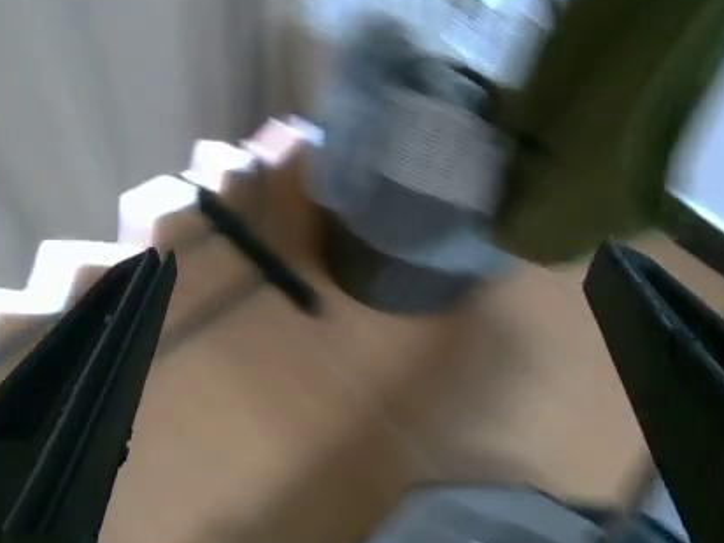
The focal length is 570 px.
Give me the range from the camera to point (x=281, y=293).
A. 234.0 cm
B. 49.1 cm
C. 510.7 cm
D. 107.2 cm
=> D.
If you measured straight from point (x=467, y=230) to point (x=537, y=401) with a ruler, what would you get?
A. 61.4 cm
B. 36.4 cm
=> B.
Checking: how far is point (x=539, y=184) from my camera right now?
A. 109.1 cm
B. 161.6 cm
C. 73.7 cm
=> C.
Need to know the nearer one: point (x=467, y=230) or point (x=114, y=372).
A. point (x=114, y=372)
B. point (x=467, y=230)
=> A.
For this image, determine the depth of point (x=498, y=28).
A. 155.1 cm
B. 408.2 cm
C. 251.6 cm
D. 95.6 cm
=> D.
distance from camera to point (x=537, y=401)?
A. 102.4 cm
B. 179.6 cm
=> A.
Camera-to-point (x=281, y=366) range?
A. 56.7 cm
B. 98.3 cm
C. 170.3 cm
=> B.
